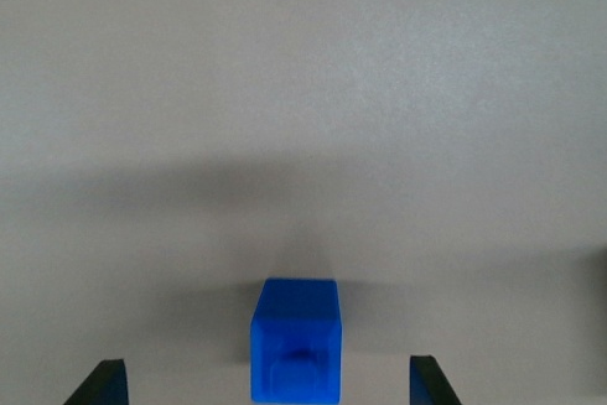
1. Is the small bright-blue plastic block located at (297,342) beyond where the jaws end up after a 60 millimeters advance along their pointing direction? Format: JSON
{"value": true}
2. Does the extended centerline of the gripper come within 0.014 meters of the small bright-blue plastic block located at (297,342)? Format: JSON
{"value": false}
